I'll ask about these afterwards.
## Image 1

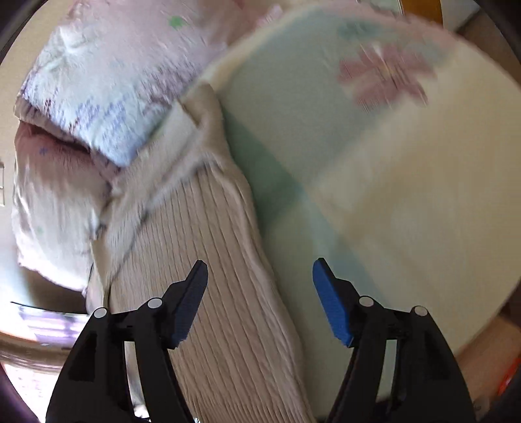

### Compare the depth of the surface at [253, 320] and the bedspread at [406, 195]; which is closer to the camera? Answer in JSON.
{"answer": "bedspread at [406, 195]"}

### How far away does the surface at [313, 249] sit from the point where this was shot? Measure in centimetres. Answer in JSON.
{"answer_cm": 13.4}

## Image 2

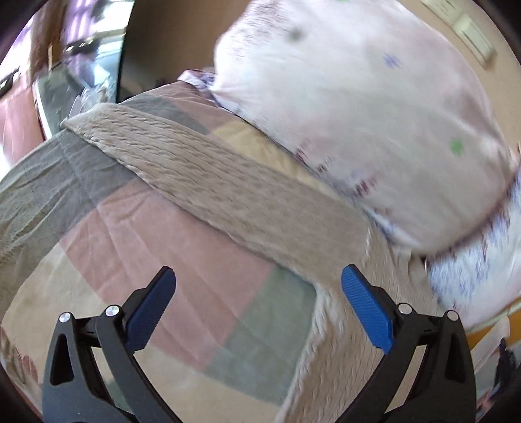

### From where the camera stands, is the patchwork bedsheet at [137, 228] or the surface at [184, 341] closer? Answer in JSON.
{"answer": "surface at [184, 341]"}

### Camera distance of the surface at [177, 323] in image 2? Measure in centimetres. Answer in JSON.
{"answer_cm": 12.9}

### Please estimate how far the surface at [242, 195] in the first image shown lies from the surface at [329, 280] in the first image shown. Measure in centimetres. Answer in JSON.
{"answer_cm": 10.0}

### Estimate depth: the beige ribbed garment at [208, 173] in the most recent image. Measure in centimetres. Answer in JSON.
{"answer_cm": 21.7}

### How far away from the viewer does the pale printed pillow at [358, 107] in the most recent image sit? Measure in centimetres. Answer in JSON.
{"answer_cm": 18.5}

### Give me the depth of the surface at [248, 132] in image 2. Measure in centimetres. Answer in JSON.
{"answer_cm": 28.1}

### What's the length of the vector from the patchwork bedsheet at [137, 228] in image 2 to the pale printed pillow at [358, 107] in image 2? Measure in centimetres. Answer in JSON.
{"answer_cm": 26.1}

